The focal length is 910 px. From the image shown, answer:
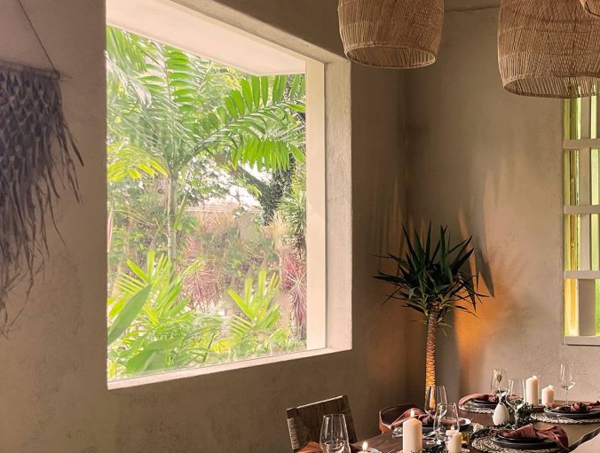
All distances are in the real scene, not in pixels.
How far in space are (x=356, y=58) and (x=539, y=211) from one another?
9.92 feet

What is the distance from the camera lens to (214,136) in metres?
7.90

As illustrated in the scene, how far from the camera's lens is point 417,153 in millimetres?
6826

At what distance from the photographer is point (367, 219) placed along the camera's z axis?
6.24 metres

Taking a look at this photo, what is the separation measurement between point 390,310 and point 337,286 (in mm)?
693

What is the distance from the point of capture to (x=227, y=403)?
15.4 feet

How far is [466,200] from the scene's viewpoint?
21.8 ft

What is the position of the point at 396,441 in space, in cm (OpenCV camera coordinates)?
(39, 87, 361)

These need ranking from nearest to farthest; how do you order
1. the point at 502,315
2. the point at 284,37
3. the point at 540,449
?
the point at 540,449, the point at 284,37, the point at 502,315

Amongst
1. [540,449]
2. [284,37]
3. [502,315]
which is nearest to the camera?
[540,449]

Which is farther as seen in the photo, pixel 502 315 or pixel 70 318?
pixel 502 315

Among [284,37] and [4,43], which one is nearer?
[4,43]

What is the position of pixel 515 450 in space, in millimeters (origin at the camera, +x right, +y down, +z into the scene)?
(815, 851, 3379)

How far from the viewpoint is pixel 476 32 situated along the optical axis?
6613 millimetres

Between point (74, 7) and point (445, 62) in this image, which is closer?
point (74, 7)

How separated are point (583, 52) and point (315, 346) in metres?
3.20

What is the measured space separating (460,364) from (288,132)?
2.87 metres

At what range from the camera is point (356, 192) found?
20.0ft

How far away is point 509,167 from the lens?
6477mm

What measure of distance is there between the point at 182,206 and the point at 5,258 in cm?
436

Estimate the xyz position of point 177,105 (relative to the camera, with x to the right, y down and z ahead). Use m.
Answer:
(-1.03, -1.02, 7.74)

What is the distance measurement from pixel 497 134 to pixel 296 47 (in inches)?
68.0

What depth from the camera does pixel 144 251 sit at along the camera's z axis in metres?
7.54
